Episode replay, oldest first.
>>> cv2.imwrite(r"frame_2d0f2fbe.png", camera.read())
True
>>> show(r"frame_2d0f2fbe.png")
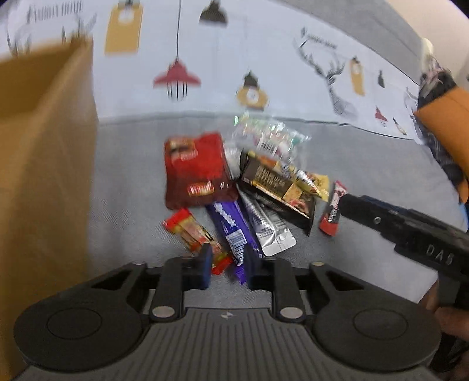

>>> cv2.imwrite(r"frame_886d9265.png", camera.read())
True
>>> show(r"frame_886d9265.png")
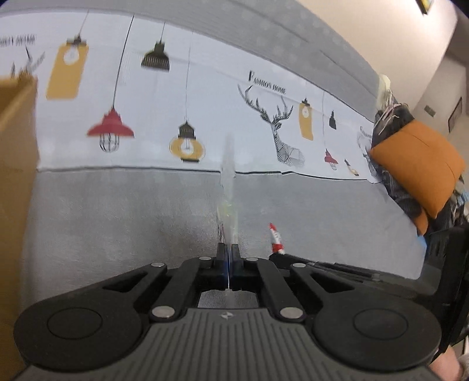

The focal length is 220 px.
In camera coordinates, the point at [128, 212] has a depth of twenty-four centimetres.
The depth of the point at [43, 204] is nineteen centimetres.
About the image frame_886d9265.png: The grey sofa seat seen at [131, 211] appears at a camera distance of twenty-five centimetres.
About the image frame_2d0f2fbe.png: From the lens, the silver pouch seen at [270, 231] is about twenty-three centimetres away.
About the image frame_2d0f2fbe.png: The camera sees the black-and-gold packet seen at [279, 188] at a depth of twenty-four centimetres.
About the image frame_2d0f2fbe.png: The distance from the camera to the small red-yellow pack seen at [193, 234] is twenty centimetres.
